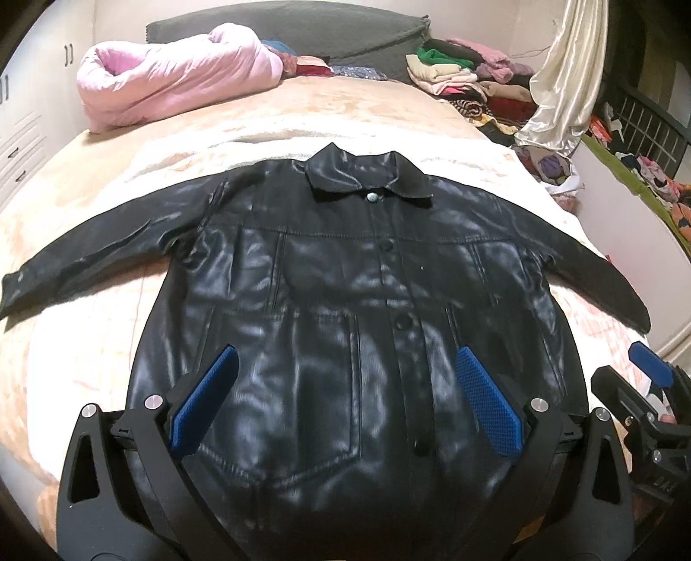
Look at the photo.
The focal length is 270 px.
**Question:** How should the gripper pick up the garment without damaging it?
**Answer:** Pinch a fold of the material gently and lift slowly so it doesn't get creased or scratched.

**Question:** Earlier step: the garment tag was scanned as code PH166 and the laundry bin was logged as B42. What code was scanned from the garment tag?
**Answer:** PH166

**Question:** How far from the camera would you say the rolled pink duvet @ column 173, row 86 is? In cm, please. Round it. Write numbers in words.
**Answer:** fifty-nine centimetres

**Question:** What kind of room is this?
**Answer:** A bedroom

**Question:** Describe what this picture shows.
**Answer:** A black leather-look jacket is spread out on a bed with its sleeves outstretched, with a rolled pink duvet and a pile of folded clothes behind it and gripper fingers with blue pads in front.

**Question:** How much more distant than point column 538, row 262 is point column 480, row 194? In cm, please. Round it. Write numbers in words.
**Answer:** eleven centimetres

